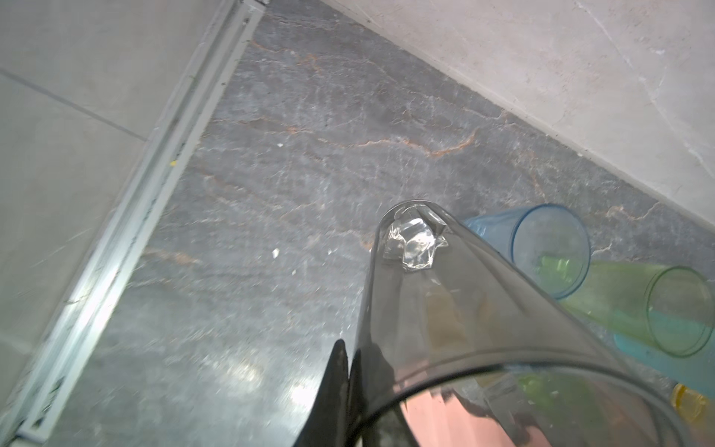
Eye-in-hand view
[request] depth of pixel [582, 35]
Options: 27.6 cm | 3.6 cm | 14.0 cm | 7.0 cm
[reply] 27.6 cm
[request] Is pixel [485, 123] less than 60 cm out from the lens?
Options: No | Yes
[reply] Yes
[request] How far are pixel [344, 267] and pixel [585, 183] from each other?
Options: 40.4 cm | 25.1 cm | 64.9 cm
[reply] 40.4 cm
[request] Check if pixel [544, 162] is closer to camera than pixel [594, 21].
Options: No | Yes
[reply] No
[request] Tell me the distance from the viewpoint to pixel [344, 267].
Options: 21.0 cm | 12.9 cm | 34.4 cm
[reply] 34.4 cm
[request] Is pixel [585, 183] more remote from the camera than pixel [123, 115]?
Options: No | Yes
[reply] Yes
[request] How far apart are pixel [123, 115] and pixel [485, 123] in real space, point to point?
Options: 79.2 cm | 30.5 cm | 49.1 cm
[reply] 49.1 cm
